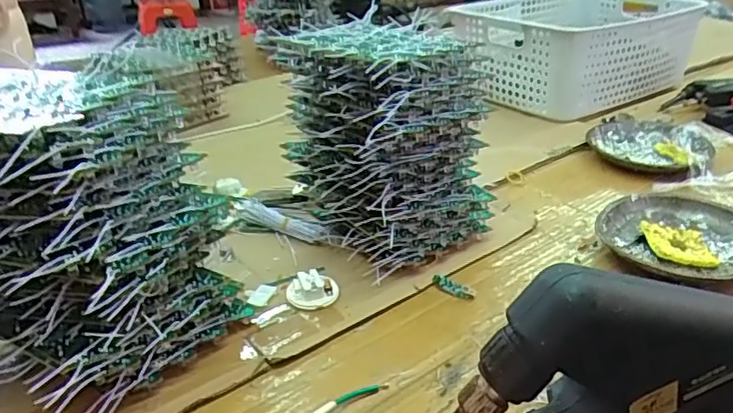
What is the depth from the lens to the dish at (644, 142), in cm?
74.8
